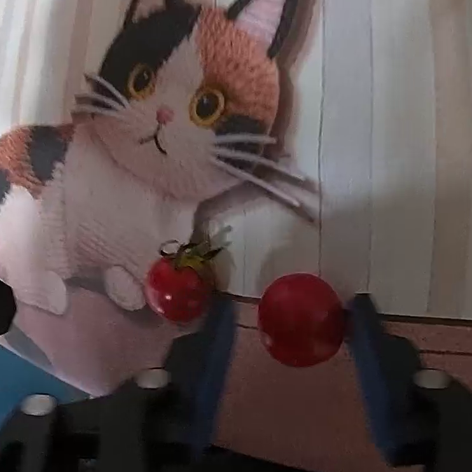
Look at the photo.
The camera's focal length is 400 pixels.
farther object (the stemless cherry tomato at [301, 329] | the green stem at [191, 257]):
The green stem
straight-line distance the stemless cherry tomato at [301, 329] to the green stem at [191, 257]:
56 millimetres
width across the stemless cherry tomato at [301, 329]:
27 millimetres
